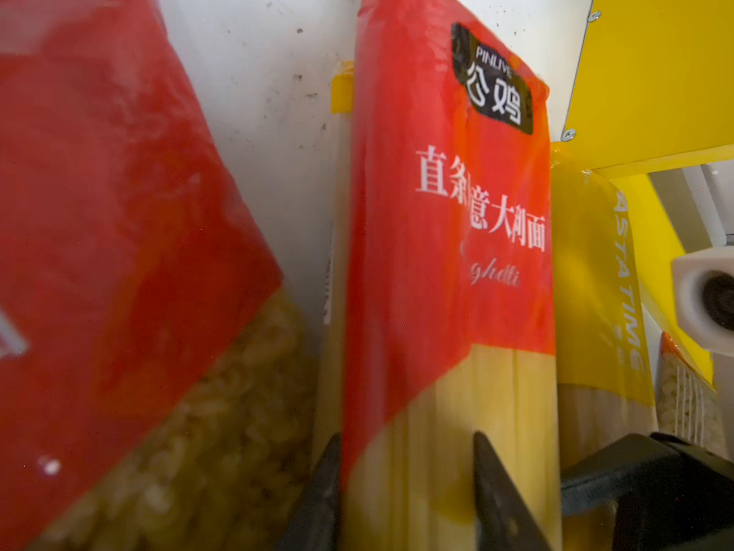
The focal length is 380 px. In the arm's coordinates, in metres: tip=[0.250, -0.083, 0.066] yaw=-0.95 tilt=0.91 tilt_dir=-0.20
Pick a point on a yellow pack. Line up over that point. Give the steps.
Yellow pack: at (592, 266)
Where the gripper would land: (403, 452)
Error right in the image ≈ 0.167 m
Error up in the image ≈ 0.045 m
Image right, in the arm's axes = (cos(yaw), sin(yaw)) = (cos(-0.95), sin(-0.95)) = (0.582, -0.813)
Image up, in the arm's axes = (-sin(yaw), cos(yaw)) = (0.813, 0.582)
Move = error right × image right + error up × image up = 0.167 × (0.582, -0.813) + 0.045 × (0.813, 0.582) = (0.134, -0.110) m
Target = tip + move = (0.250, -0.083) + (0.134, -0.110) = (0.384, -0.193) m
Length of the move = √(0.134² + (-0.110)²) = 0.173 m
Lined up before the move (within 0.02 m)? 0.173 ≥ 0.02, so no
